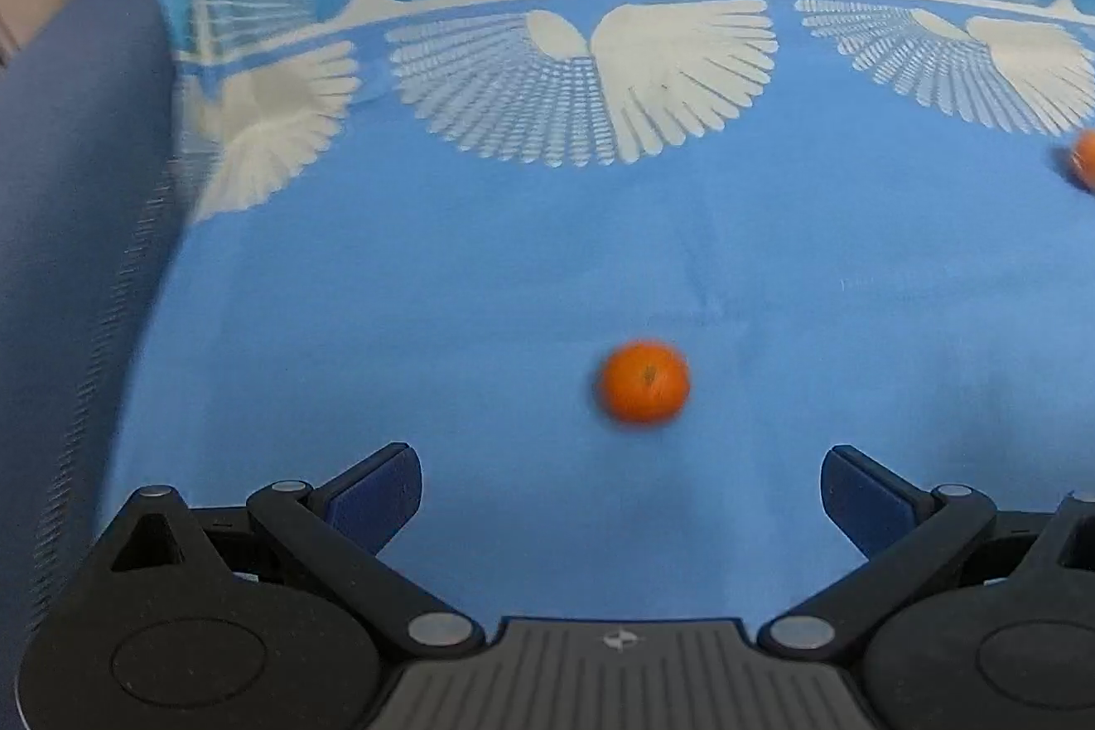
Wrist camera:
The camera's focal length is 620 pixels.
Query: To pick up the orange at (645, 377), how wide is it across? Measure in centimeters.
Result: 3.8
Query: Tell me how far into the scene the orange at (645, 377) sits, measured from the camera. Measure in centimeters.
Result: 25.6
